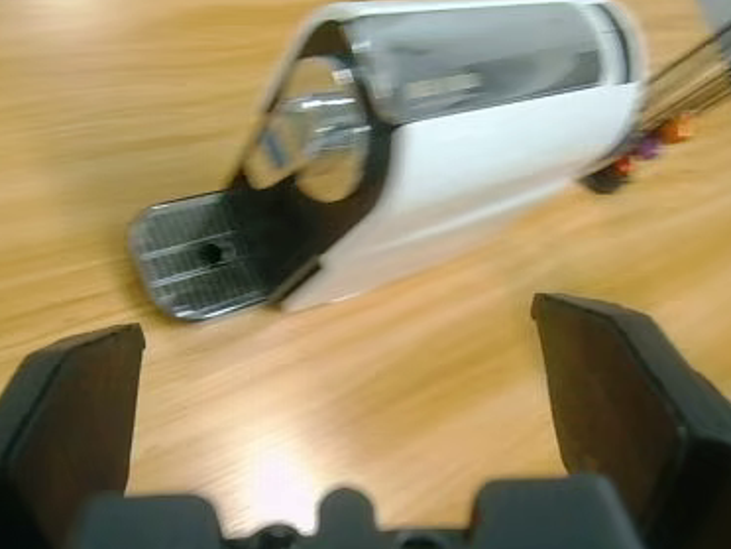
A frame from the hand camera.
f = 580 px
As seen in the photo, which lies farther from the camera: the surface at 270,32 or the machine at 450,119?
the surface at 270,32
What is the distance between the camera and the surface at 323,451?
Its depth is about 417 millimeters.
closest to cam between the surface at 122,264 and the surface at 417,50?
The nearer one is the surface at 417,50.
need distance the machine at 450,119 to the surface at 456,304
About 269 millimeters.
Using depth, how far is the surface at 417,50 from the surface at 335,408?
About 254 millimeters.
